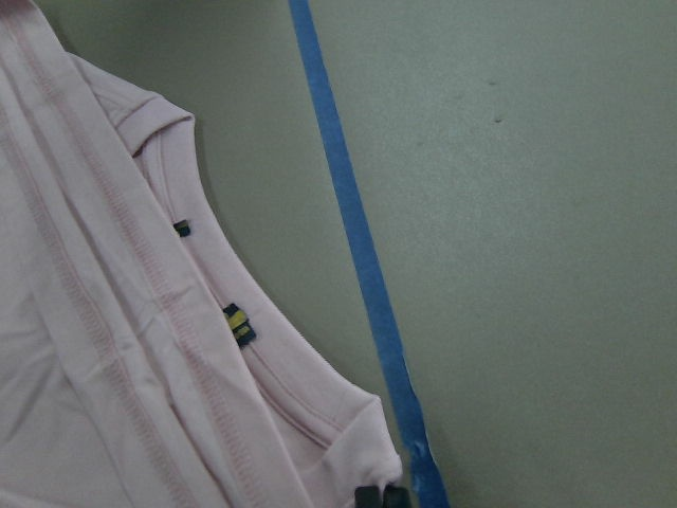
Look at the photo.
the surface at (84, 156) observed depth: 22.8 centimetres
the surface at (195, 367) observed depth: 18.8 centimetres
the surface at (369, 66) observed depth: 23.8 centimetres
